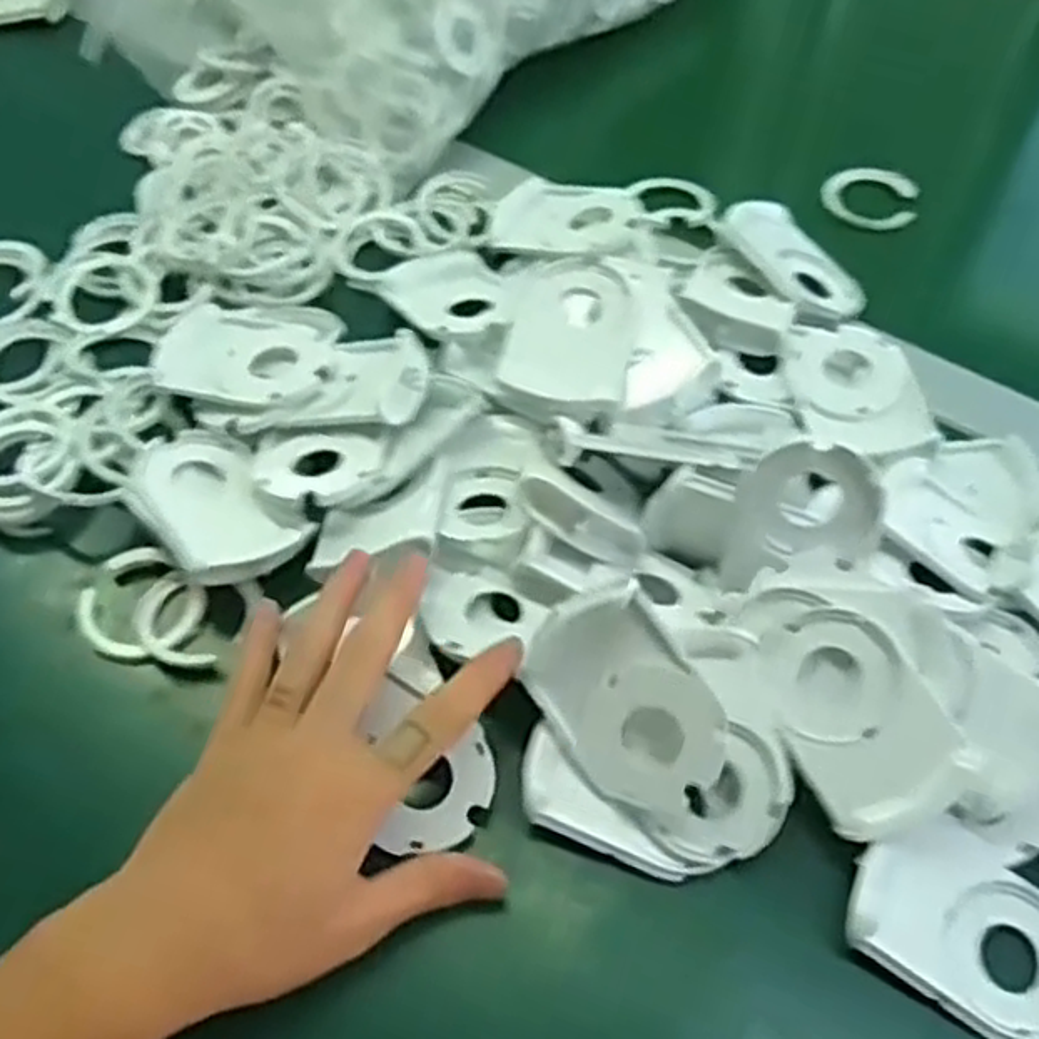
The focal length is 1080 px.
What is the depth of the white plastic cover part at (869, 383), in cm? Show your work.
Edge pixels: (788, 330), (935, 445)
Physical size ≈ 9.0 cm
Size in pixels = √((935 - 788)² + (445 - 330)²) = 187 px
Distance = focal length · physical size / size in pixels = 1080 · 9.0 / 187 = 52.0 cm
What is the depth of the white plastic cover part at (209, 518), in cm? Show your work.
Edge pixels: (152, 444), (269, 572)
Physical size ≈ 7.6 cm
Size in pixels = √((269 - 152)² + (572 - 444)²) = 173 px
Distance = focal length · physical size / size in pixels = 1080 · 7.6 / 173 = 47.4 cm
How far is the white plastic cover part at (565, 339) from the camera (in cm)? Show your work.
Edge pixels: (578, 258), (579, 420)
Physical size ≈ 7.8 cm
Size in pixels = √((579 - 578)² + (420 - 258)²) = 162 px
Distance = focal length · physical size / size in pixels = 1080 · 7.8 / 162 = 52.0 cm
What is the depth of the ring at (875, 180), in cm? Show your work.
Edge pixels: (819, 194), (916, 204)
Physical size ≈ 5.8 cm
Size in pixels = √((916 - 819)² + (204 - 194)²) = 98 px
Distance = focal length · physical size / size in pixels = 1080 · 5.8 / 98 = 63.9 cm
